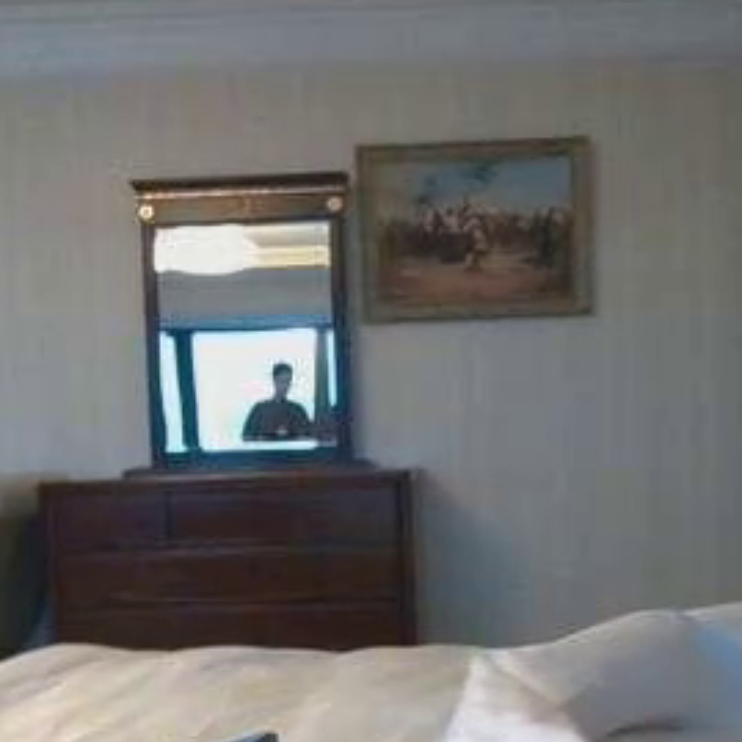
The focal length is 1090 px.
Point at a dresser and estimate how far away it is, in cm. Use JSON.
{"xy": [293, 558], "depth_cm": 333.0}
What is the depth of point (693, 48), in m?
3.695
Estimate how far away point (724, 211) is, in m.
3.731
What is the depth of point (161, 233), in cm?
372.8
